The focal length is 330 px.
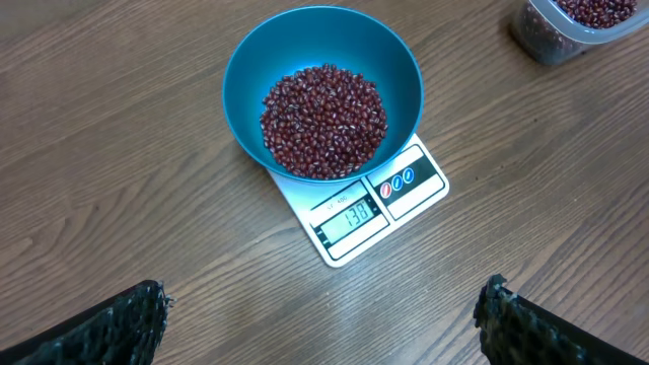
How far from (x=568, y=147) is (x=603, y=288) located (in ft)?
0.508

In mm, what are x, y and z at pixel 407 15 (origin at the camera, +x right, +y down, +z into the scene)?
(105, -218, 425)

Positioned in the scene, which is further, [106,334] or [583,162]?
[583,162]

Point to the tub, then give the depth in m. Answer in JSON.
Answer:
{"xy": [568, 24], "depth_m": 0.338}

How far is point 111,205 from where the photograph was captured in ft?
1.141

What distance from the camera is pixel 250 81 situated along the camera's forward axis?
12.29 inches

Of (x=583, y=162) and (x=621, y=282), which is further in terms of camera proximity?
(x=583, y=162)

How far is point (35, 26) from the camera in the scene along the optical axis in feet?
1.349

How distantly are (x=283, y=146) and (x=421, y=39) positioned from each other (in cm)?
23.9

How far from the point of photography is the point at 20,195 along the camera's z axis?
1.147 feet

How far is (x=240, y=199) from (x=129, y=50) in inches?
9.57

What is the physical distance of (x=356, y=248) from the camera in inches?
12.76

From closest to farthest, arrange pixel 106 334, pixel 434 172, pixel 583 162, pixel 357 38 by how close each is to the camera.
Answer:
pixel 106 334 → pixel 357 38 → pixel 434 172 → pixel 583 162

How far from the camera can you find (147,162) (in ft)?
1.188

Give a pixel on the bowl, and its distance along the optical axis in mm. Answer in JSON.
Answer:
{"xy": [243, 70], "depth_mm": 298}

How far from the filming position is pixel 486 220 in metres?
0.349

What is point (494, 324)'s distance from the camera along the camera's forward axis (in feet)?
0.293

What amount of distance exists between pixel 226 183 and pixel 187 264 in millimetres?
92

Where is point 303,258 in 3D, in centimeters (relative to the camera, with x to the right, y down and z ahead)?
(-2.2, 7.5, 33.5)
